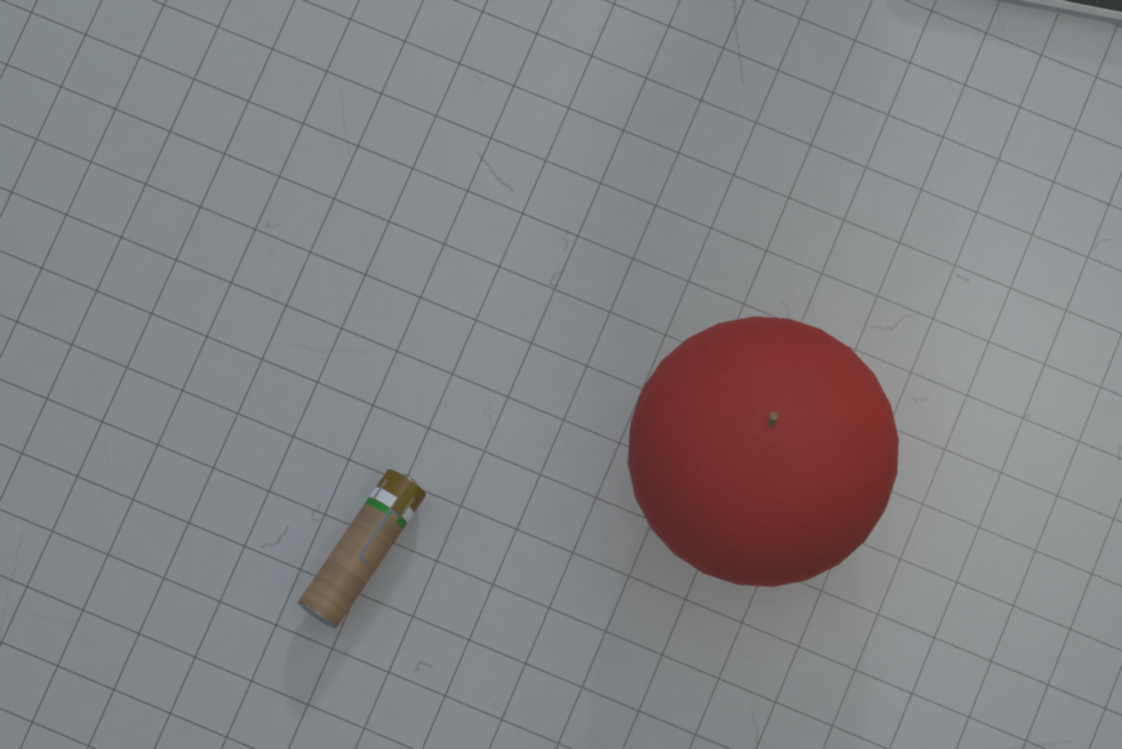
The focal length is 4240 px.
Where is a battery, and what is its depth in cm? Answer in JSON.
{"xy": [362, 548], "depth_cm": 128.6}
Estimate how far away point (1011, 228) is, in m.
1.329
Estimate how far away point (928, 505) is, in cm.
130.7
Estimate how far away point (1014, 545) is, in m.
1.305
